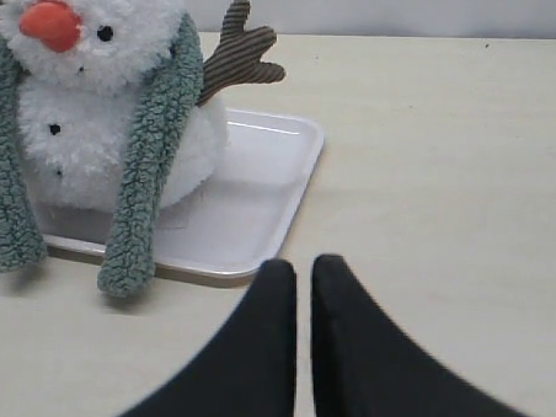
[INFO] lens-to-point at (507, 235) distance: 413 mm
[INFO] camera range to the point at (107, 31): 330 mm
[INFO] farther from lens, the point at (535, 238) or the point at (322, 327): the point at (535, 238)
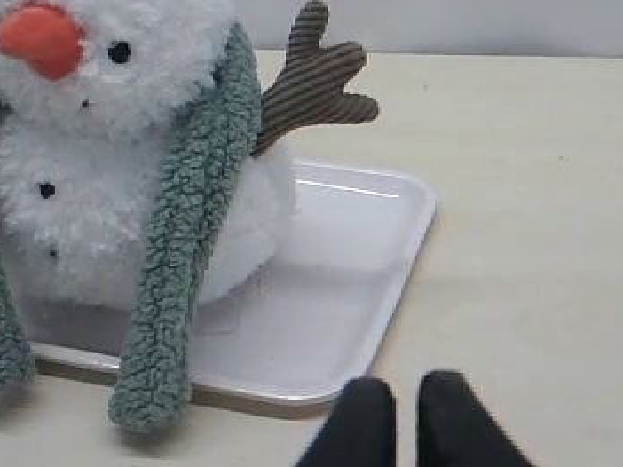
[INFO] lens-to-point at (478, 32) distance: 684 mm
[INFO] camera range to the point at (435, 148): 563 mm
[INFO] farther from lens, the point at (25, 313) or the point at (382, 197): the point at (382, 197)
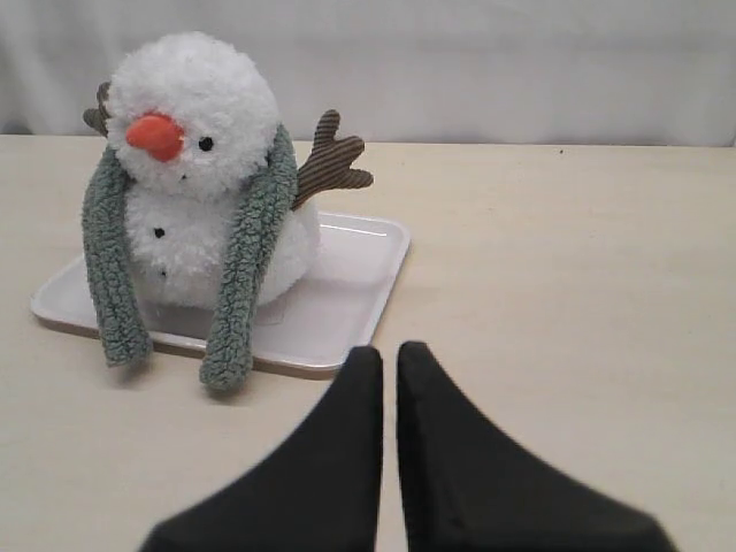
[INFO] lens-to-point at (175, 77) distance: 331 mm
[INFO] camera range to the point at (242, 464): 320 mm
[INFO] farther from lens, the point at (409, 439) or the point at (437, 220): the point at (437, 220)
